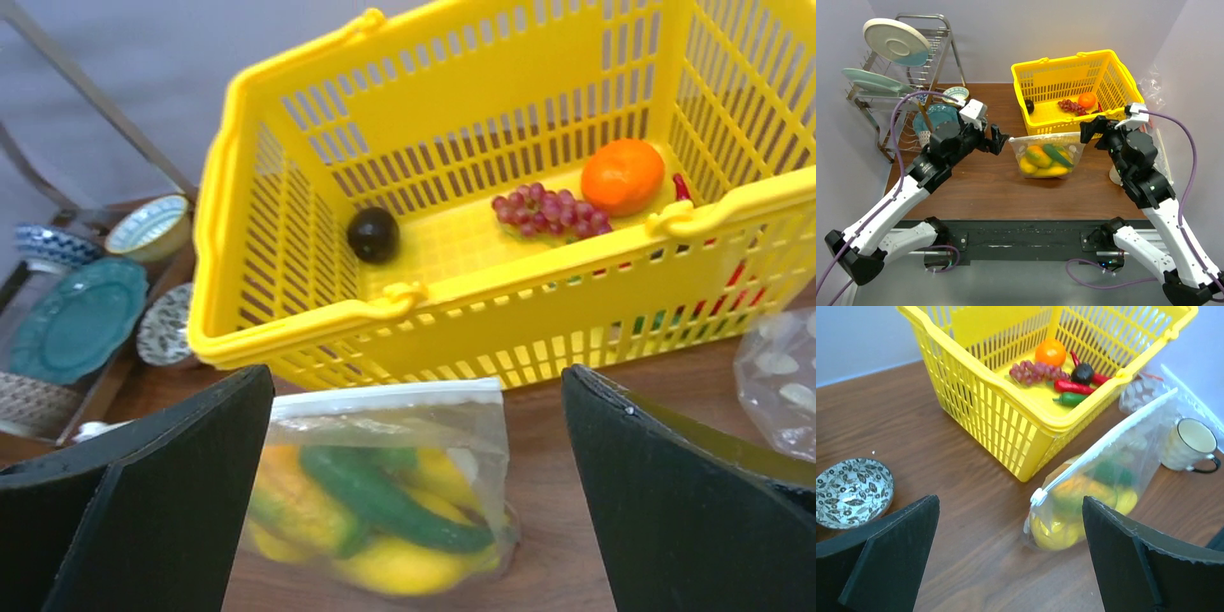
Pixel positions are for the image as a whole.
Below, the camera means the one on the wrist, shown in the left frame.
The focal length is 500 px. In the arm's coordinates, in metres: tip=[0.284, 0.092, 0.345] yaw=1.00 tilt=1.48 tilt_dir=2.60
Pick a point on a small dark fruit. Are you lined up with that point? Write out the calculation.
Small dark fruit: pixel (372, 235)
Going straight down, the gripper lands at: (545, 550)
Error right in the image ~ -0.141 m
Error up in the image ~ 0.325 m
Image right, in the arm's axes = (cos(yaw), sin(yaw)) = (cos(1.00), sin(1.00)) = (0.540, 0.841)
Image up, in the arm's axes = (-sin(yaw), cos(yaw)) = (-0.841, 0.540)
Move = error right * image right + error up * image up = -0.141 * (0.540, 0.841) + 0.325 * (-0.841, 0.540) = (-0.349, 0.057) m
Target = tip + move = (0.284, 0.092) + (-0.349, 0.057) = (-0.065, 0.149) m
Distance to move = sqrt((-0.349)**2 + 0.057**2) = 0.354 m
Lined up (within 0.02 m)? 0.354 >= 0.02, so no
